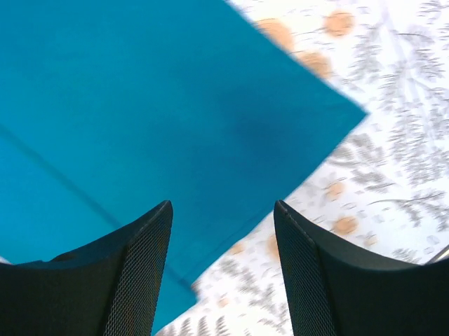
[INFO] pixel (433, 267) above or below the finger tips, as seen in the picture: below
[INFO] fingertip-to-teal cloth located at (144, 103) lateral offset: 0.069 metres to the left
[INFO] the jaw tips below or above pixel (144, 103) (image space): below
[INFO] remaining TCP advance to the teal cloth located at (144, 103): 0.117 metres
